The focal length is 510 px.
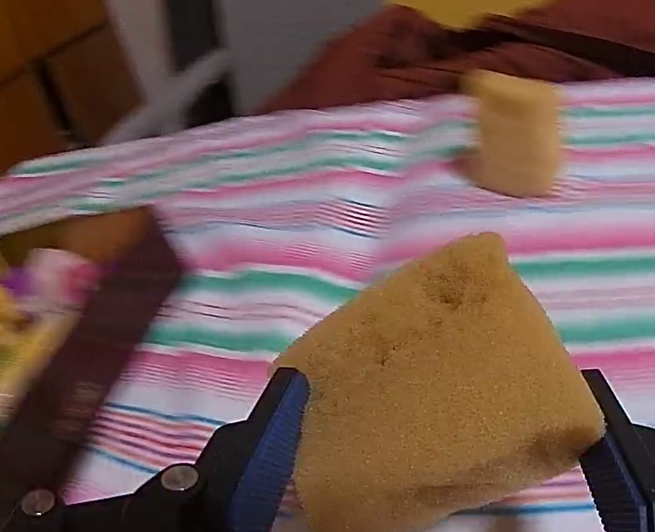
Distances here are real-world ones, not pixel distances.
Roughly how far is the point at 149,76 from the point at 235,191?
1.295m

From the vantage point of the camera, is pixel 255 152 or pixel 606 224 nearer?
pixel 606 224

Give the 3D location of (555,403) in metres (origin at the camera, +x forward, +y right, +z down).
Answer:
(0.083, 0.040, 0.025)

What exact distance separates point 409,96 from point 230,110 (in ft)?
2.221

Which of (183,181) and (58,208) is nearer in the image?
(183,181)

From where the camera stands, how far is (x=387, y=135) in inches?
16.13

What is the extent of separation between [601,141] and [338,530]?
0.313 metres

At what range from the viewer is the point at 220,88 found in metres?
1.093

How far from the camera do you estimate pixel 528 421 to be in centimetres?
8.4

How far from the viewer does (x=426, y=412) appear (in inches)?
3.73

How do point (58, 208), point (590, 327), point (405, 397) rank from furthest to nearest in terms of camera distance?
point (58, 208), point (590, 327), point (405, 397)

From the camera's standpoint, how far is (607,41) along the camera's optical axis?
0.446 m

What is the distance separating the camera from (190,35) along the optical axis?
114.4 cm

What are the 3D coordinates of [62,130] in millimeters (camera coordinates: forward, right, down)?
(1202, -723, -338)

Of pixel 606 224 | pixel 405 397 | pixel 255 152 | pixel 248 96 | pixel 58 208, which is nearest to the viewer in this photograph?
pixel 405 397

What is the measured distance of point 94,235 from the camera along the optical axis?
357 mm

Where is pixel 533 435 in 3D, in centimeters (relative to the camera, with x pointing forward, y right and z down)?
(8.2, 3.5, 3.1)

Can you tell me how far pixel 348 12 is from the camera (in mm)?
922

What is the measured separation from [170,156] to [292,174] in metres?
0.209

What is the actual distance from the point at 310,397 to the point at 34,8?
55.35 inches

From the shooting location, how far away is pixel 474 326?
0.102m

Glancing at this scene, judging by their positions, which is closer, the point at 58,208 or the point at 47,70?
the point at 58,208

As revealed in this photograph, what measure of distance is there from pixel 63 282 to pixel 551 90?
0.352 meters
